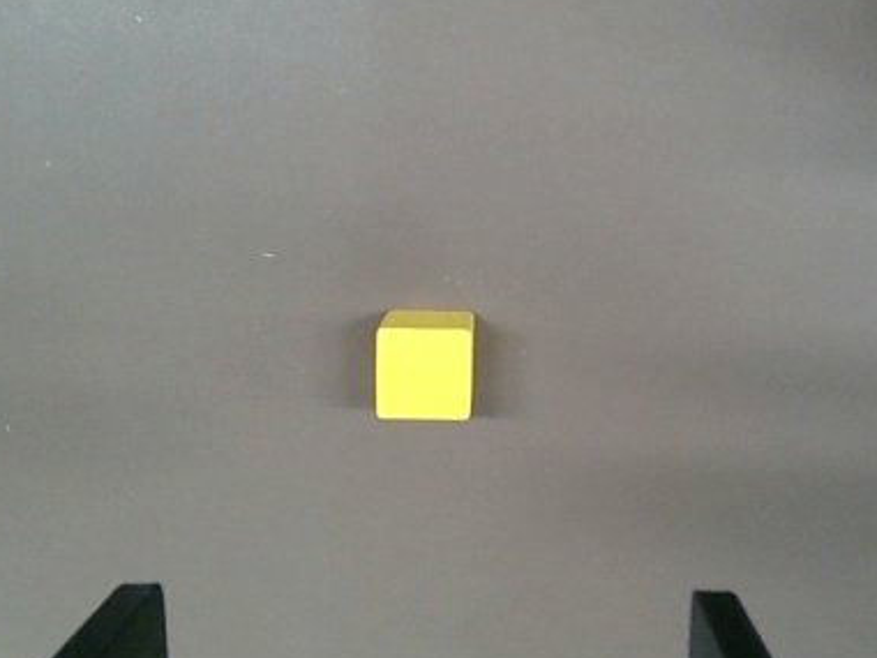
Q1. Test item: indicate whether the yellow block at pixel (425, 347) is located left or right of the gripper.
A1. left

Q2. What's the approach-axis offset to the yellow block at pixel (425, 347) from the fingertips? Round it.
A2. ~30 cm

